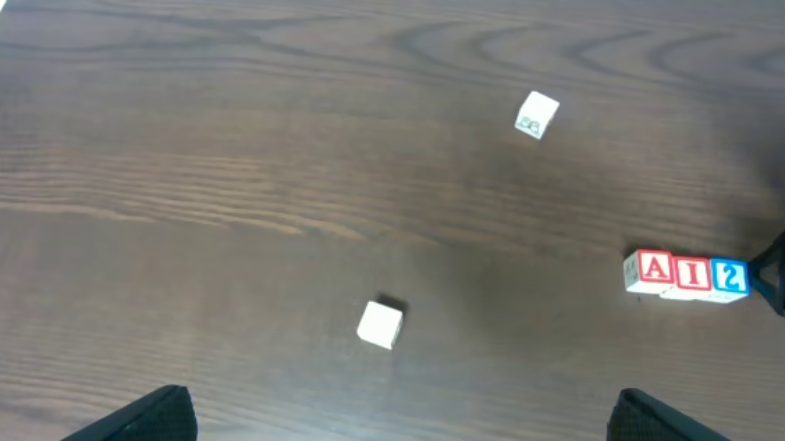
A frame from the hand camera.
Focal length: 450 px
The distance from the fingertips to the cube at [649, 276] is 14.3 inches.
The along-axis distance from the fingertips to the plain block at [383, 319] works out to 9.8 inches.
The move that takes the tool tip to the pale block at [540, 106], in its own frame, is 5.6 inches to the right, 0.1 inches up and 15.7 inches forward.
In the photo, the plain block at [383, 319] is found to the left of the gripper.
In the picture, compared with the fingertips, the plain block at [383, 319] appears higher.
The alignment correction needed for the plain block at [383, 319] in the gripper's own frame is 0.5 inches to the left and 5.9 inches down.
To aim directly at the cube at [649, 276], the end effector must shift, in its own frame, down.
